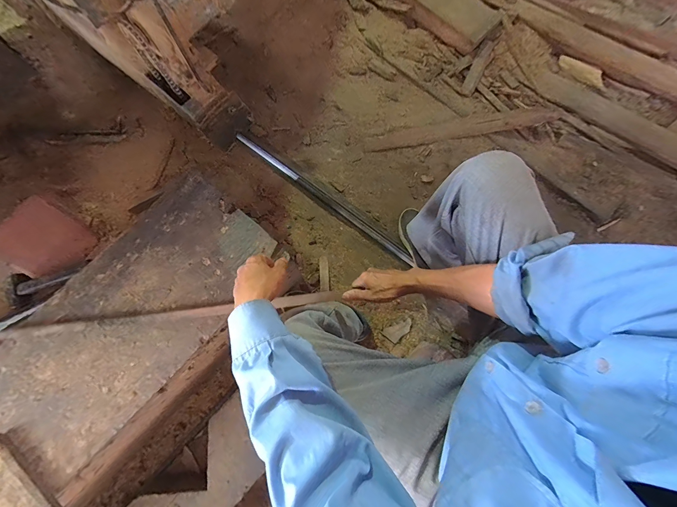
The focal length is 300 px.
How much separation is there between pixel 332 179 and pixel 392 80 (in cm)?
42.0

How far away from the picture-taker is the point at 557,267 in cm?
34.0

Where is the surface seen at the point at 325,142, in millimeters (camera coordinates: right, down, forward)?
(-45, -384, 1038)

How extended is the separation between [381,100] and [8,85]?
1.321m

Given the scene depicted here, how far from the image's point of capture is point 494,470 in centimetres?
25.0

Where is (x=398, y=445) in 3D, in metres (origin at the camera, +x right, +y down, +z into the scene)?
(0.081, 0.260, 0.408)

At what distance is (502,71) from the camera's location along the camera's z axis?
1.013 meters

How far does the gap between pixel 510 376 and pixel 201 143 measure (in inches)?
42.41

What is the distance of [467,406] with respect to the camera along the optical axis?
0.364m

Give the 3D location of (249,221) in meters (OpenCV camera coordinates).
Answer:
(-0.198, -0.072, 0.672)

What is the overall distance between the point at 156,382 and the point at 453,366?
56.2cm

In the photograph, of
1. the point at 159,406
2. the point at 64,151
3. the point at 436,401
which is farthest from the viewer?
the point at 64,151

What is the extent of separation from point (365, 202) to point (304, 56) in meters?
0.626

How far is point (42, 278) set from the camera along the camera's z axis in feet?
3.006

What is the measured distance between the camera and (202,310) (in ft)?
2.048

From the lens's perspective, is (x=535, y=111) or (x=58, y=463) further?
(x=535, y=111)

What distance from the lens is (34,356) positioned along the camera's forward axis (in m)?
0.613

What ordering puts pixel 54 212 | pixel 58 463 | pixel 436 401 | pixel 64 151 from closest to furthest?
pixel 436 401 < pixel 58 463 < pixel 54 212 < pixel 64 151

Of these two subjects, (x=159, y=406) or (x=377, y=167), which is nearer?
(x=159, y=406)

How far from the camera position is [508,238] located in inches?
17.05

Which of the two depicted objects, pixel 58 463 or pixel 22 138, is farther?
pixel 22 138

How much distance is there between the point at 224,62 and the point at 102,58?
44.6cm

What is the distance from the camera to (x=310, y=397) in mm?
338
